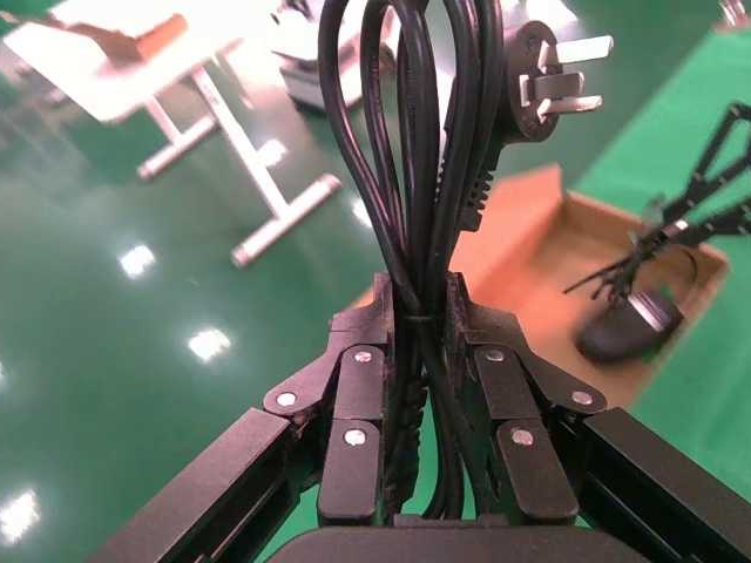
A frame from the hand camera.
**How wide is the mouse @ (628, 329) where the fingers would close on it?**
5.1 cm

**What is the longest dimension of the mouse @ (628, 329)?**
9.5 cm

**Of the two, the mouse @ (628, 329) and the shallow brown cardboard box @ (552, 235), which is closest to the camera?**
the mouse

